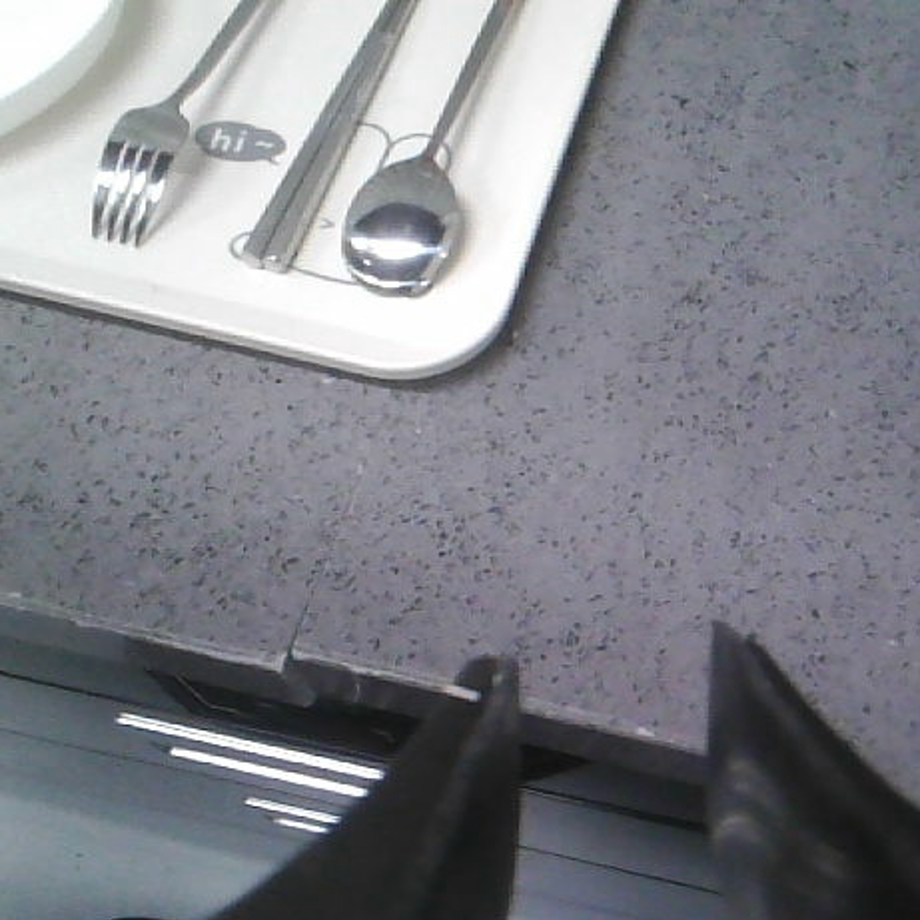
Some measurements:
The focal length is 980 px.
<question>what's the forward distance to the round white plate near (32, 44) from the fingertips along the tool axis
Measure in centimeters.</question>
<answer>29</answer>
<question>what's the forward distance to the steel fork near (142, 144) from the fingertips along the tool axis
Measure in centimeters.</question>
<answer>24</answer>
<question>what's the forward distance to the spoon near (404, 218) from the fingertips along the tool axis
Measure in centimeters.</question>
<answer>24</answer>
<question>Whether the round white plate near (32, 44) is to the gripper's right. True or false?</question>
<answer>false</answer>
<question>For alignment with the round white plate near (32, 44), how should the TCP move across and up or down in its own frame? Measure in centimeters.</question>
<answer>21 to the left, then 8 up</answer>
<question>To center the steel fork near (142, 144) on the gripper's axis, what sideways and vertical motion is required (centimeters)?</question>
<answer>16 to the left, then 5 up</answer>
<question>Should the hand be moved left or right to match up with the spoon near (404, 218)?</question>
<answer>left</answer>
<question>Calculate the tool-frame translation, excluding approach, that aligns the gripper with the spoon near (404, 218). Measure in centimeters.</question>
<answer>7 to the left, then 3 up</answer>
